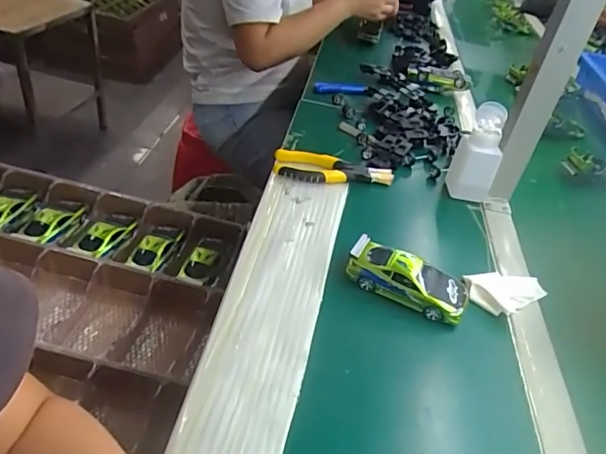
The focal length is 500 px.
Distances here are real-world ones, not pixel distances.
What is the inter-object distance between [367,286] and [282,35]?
0.679 meters

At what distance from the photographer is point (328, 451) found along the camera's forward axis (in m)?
0.387

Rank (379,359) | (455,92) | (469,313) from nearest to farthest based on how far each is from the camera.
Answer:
(379,359) < (469,313) < (455,92)

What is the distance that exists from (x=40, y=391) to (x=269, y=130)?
2.647ft

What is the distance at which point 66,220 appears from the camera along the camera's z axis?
794 millimetres

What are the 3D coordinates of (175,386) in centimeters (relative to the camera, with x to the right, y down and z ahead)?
(-14.6, 18.4, 57.9)

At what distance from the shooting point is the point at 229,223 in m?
0.814

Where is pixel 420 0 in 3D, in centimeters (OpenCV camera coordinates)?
(36.9, -71.0, 153.8)

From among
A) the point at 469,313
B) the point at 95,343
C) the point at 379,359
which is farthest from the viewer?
the point at 95,343

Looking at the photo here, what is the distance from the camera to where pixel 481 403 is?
44.1 centimetres

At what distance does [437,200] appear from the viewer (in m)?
0.722

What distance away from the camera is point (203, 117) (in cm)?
125.0

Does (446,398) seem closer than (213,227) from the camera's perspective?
Yes

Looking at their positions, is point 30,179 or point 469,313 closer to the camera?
point 469,313

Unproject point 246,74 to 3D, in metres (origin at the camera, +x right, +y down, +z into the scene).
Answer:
(-0.133, -0.360, 1.180)

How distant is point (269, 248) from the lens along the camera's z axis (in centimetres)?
55.9

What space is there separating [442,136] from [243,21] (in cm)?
47.6

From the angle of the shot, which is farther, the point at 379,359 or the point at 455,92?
the point at 455,92

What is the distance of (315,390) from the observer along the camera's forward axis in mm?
430

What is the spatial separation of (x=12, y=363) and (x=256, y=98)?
3.185 ft

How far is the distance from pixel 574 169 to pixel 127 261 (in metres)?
0.704

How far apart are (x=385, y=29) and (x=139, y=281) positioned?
0.956 metres

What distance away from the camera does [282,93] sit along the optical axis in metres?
1.173
